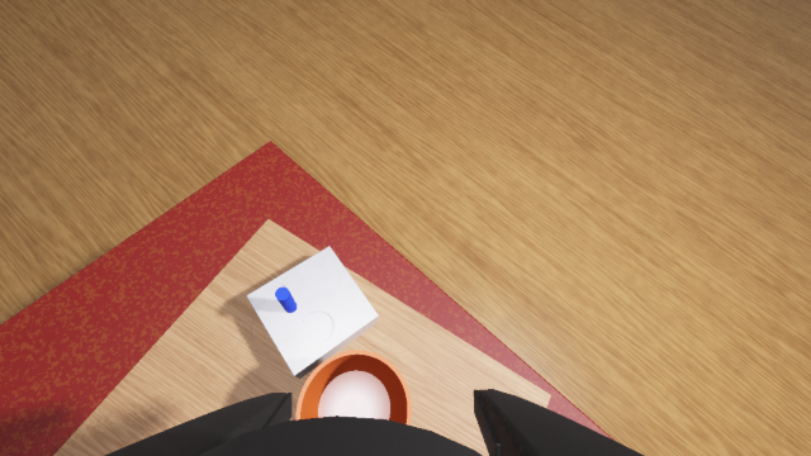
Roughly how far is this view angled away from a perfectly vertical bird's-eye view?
27 degrees
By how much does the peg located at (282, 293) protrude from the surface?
0.044m
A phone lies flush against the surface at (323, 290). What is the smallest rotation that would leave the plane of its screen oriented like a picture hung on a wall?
90 degrees
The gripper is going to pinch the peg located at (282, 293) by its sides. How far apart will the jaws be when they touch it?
0.011m
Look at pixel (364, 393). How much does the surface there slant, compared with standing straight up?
90 degrees
